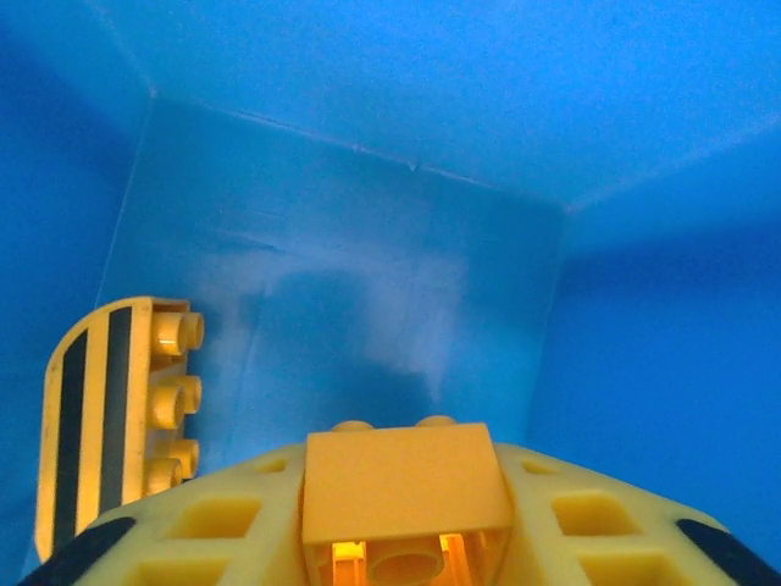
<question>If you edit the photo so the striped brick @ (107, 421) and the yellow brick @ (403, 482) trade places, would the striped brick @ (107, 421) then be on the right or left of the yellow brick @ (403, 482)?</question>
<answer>Right.</answer>
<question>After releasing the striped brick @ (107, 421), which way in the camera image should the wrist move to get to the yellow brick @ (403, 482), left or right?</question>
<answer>Right.</answer>
